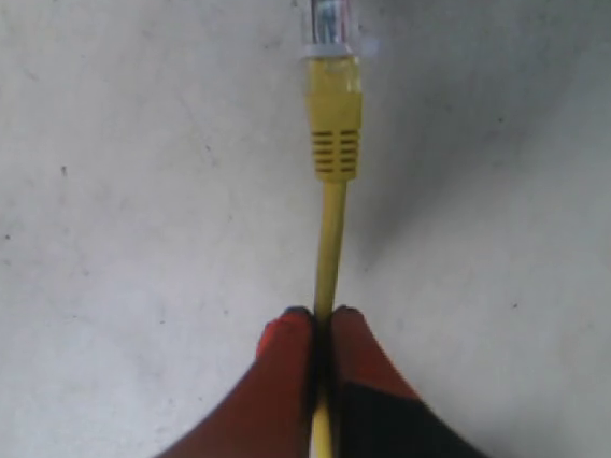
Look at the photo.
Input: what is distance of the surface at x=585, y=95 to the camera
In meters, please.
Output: Depth: 0.142 m.
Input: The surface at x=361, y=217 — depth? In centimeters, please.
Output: The camera is 14.8 cm from the surface at x=361, y=217.
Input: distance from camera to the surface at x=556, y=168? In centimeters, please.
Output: Its depth is about 14.6 cm.
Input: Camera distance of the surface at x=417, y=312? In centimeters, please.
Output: About 15.4 cm from the camera.
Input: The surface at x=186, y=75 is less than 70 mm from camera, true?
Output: nope
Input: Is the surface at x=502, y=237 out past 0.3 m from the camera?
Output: nope
